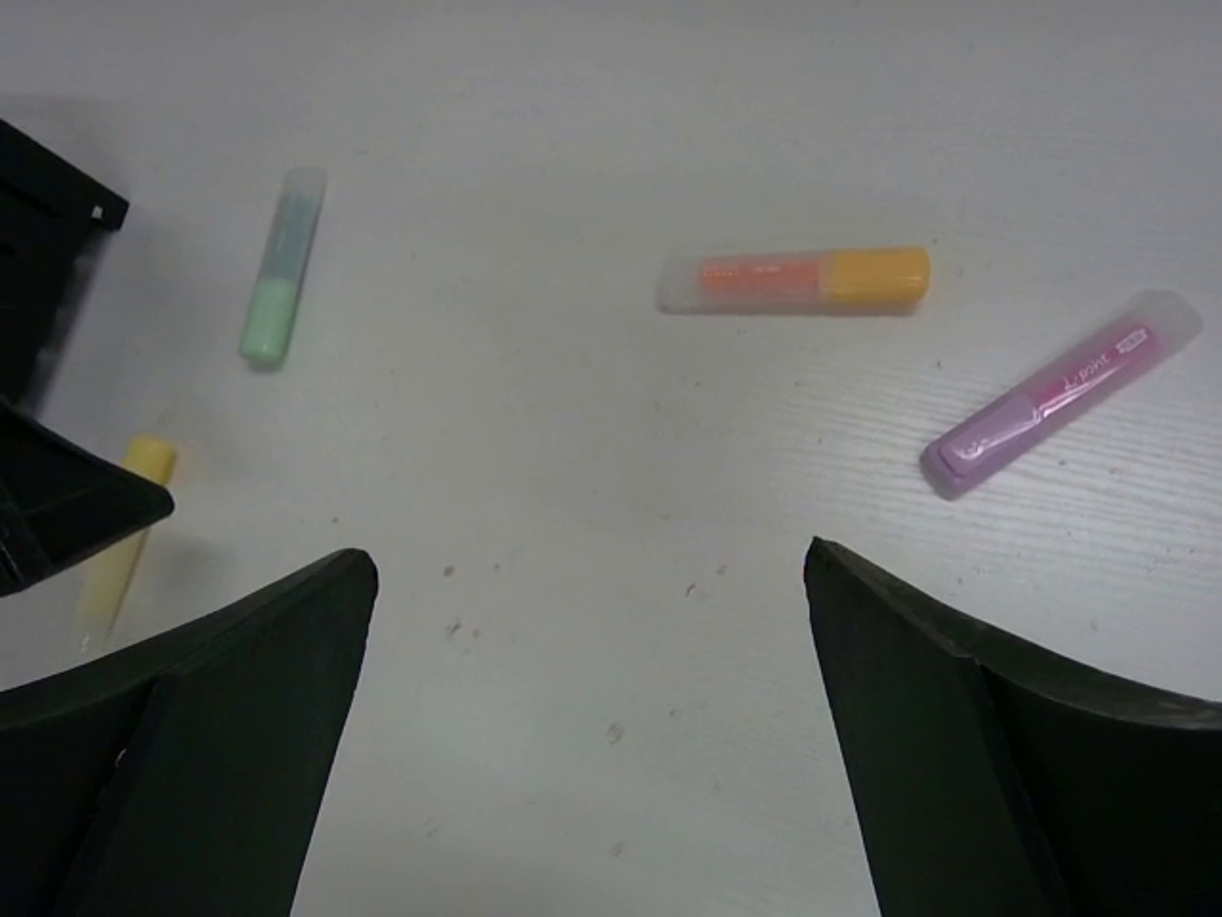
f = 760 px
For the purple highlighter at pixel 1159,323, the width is 2.2 cm.
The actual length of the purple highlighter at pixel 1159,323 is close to 12.5 cm.
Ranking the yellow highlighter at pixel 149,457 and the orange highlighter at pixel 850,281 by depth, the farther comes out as the yellow highlighter.
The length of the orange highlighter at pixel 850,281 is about 12.1 cm.
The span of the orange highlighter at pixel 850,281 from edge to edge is 2.8 cm.
